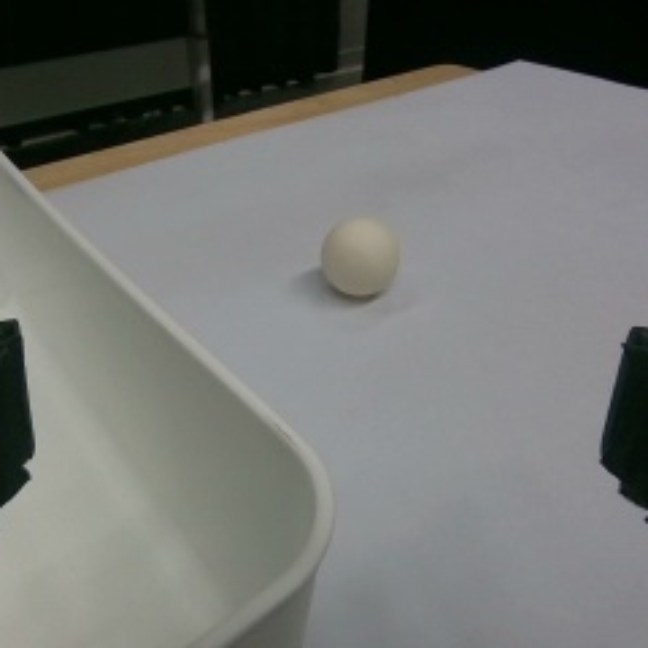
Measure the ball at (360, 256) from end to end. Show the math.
Physical span ≈ 4.1 cm
Opposite edges: (360, 217), (360, 298)
Span in the image = 298 - 217 = 81 px
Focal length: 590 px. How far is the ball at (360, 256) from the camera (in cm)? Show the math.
Distance = focal length · physical span / span in the image = 590 · 4.1 / 81 = 29.9 cm
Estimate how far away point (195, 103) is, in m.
2.149
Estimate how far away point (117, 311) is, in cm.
16.3
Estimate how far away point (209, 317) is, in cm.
29.7
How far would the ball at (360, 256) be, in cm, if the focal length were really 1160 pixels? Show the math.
Distance = focal length · physical span / span in the image = 1160 · 4.1 / 81 = 58.7 cm
